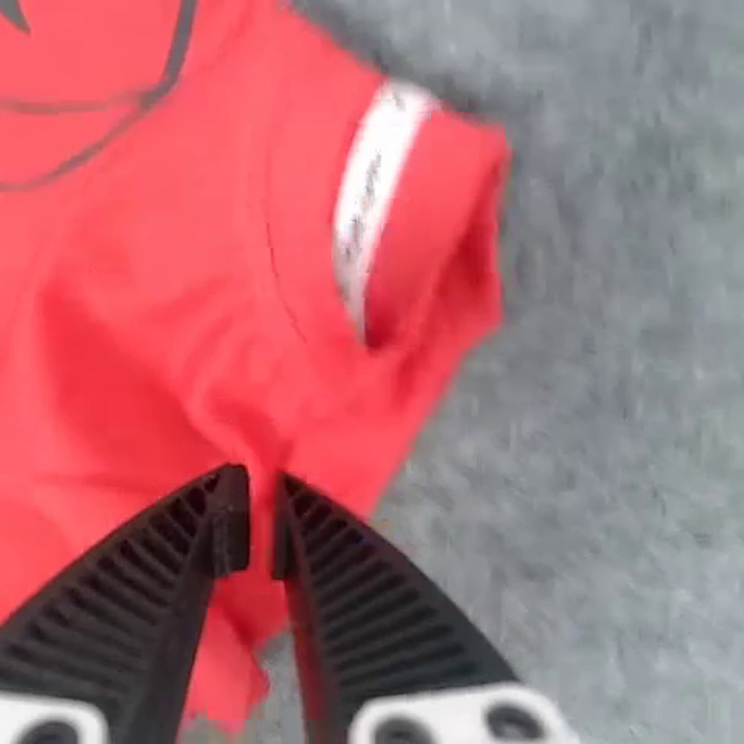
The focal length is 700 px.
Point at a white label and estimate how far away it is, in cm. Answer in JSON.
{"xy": [375, 188], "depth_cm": 15.1}
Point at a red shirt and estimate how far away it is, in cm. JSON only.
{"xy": [96, 310], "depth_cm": 16.9}
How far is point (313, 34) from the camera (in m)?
0.157
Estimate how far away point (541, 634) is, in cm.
21.7
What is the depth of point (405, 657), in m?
0.086
